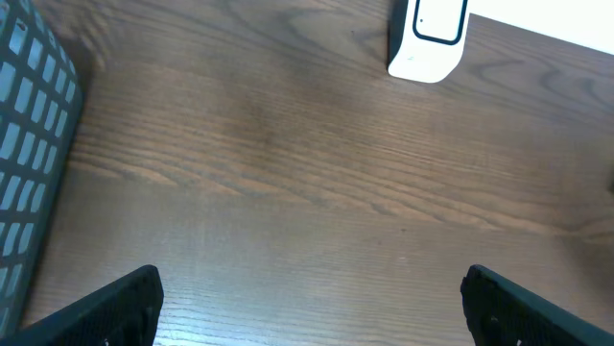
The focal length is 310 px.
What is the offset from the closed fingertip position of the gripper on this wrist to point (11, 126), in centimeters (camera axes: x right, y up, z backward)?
(-21.7, 6.8, -13.0)

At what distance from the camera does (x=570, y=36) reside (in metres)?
0.55

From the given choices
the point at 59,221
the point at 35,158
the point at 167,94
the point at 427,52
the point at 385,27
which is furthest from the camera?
the point at 385,27

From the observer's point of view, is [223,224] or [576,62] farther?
[576,62]

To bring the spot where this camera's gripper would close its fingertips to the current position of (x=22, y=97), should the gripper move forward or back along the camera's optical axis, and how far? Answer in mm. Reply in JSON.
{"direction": "forward", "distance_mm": 139}

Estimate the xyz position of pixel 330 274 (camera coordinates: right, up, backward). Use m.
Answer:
(0.025, -0.123, -0.382)

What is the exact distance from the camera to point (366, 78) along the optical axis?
44.6 centimetres

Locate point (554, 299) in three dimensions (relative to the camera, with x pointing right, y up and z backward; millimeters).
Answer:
(353, -181, -446)

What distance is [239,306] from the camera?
13.88 inches

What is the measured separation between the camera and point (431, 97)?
1.525 feet

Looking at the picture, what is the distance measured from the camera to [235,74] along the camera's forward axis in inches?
15.89

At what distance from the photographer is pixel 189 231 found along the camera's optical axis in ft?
1.17

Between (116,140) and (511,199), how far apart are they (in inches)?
21.29

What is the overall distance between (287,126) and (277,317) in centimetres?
23.2

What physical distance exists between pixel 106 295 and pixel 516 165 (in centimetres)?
54.6

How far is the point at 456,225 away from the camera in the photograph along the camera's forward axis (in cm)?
43.3

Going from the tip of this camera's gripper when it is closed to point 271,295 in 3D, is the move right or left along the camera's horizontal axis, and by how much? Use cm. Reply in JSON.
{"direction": "left", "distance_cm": 4.4}

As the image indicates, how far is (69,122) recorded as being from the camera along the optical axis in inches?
12.56

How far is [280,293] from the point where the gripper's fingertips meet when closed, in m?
0.29

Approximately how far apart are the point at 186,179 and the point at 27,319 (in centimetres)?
20.2

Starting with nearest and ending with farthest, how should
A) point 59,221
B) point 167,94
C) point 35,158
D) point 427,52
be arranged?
point 35,158
point 59,221
point 167,94
point 427,52

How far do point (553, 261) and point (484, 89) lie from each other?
0.28 meters

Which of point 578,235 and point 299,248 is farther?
point 578,235

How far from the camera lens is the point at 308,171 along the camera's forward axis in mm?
400

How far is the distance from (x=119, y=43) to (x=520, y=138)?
23.08 inches

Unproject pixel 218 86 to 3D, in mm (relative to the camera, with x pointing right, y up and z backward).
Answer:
(-116, 110, -395)

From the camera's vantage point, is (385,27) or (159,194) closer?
(159,194)
